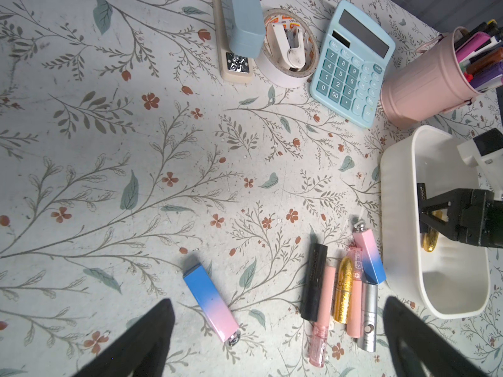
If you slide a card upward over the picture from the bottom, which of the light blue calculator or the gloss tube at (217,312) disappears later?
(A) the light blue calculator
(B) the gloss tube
(A)
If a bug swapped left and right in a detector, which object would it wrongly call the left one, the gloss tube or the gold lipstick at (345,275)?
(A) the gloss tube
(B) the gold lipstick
(B)
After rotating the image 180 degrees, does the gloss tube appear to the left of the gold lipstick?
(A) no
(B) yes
(A)
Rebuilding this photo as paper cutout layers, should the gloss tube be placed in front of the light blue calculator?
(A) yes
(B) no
(A)
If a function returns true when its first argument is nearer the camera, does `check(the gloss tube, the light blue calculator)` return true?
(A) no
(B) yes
(B)
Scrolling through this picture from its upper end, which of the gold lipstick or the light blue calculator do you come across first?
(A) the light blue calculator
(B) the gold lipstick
(A)
